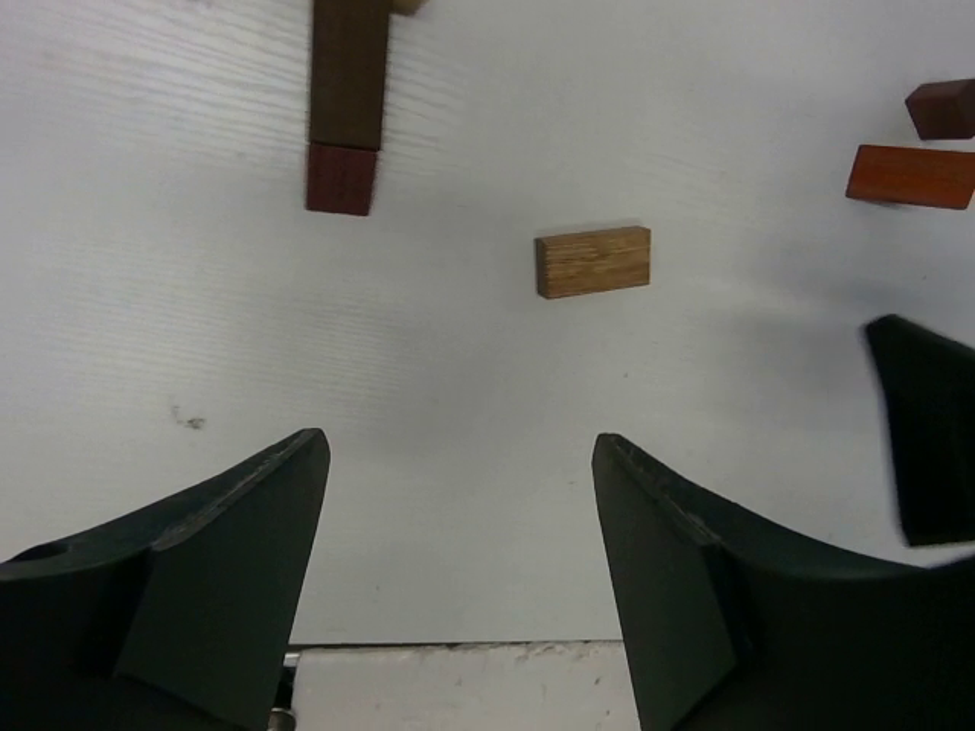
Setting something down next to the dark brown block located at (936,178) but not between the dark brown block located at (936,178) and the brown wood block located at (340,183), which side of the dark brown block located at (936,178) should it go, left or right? right
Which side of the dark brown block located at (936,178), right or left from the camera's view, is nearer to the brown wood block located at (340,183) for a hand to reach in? left
